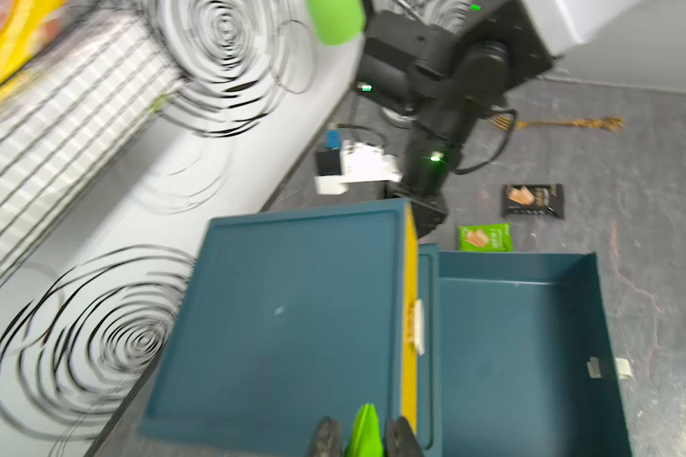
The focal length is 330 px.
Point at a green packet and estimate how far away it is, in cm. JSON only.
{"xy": [480, 238], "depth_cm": 47.3}
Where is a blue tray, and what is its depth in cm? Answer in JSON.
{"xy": [532, 420], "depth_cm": 30.6}
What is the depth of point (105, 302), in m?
0.507
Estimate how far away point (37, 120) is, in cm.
25.1
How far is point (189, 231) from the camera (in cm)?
58.0
